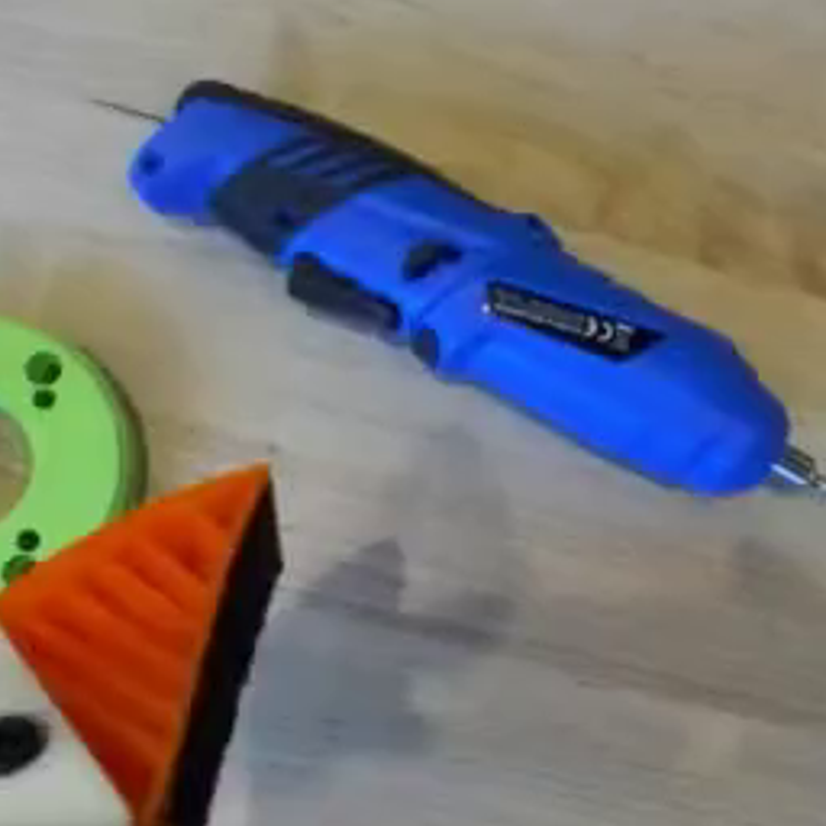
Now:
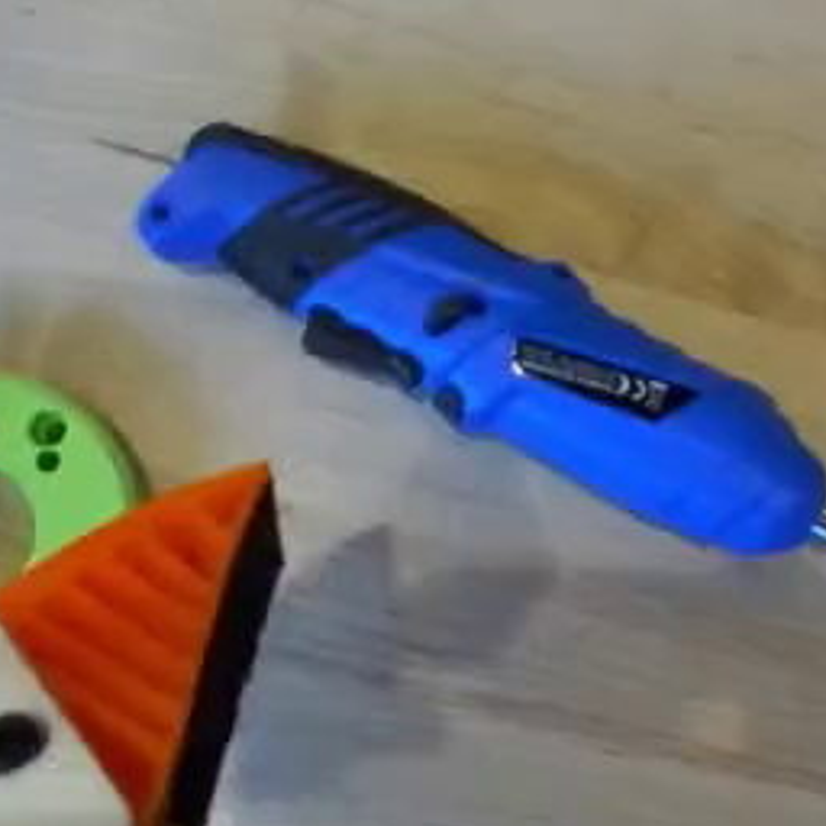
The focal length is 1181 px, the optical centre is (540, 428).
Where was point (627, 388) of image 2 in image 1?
[595, 330]
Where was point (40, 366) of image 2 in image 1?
[37, 311]
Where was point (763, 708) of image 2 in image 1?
[727, 642]
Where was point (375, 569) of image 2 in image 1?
[359, 511]
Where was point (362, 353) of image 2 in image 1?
[344, 299]
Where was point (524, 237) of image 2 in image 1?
[498, 190]
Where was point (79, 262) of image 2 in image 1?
[74, 215]
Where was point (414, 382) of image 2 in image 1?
[393, 326]
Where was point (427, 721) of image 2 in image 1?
[414, 661]
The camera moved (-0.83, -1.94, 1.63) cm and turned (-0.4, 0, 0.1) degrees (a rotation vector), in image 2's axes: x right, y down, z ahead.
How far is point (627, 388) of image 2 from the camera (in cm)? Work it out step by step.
Match in image 1: (595, 330)
Lens distortion: small
With the camera's turn undone = (595, 330) rotated by (0.4, 0, -0.1) degrees = (595, 322)
Parallax in y = 322 - 388 = -66 px
Pixels from centre = 322 - 428 = -106 px
Depth = (focal length * move down - pixels from centre * move ahead) / parallax = (1181 * (-1.94) - (-106) * 1.63) / (-66) = (-2291.14 - (-172.78)) / (-66) = -2118.36 / (-66) = 32.1 cm
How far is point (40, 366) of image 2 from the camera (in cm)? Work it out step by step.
Match in image 1: (37, 311)
Lens distortion: small
With the camera's turn undone = (37, 311) rotated by (0.4, 0, -0.1) degrees = (36, 304)
Parallax in y = 304 - 366 = -62 px
Pixels from centre = 304 - 428 = -124 px
Depth = (focal length * move down - pixels from centre * move ahead) / parallax = (1181 * (-1.94) - (-124) * 1.63) / (-62) = (-2291.14 - (-202.12)) / (-62) = -2089.02 / (-62) = 33.7 cm
